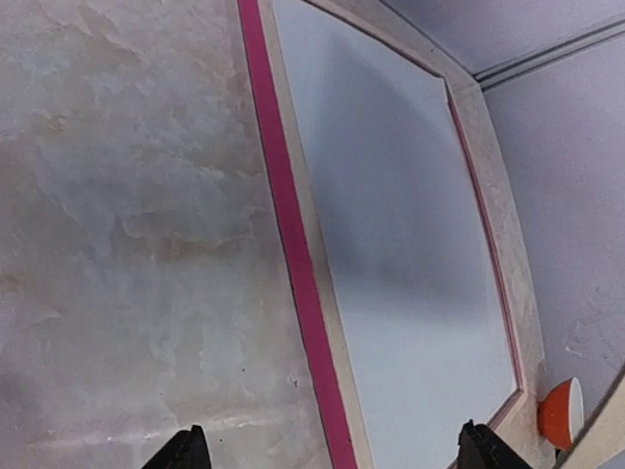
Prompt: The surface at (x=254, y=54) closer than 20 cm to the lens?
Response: no

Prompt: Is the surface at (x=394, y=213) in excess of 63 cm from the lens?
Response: no

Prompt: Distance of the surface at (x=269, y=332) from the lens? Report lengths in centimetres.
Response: 22.7

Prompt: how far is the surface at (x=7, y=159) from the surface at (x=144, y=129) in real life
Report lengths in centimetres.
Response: 7.4

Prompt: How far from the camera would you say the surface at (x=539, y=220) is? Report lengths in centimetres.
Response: 71.1

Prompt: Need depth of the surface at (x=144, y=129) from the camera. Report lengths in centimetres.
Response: 20.2

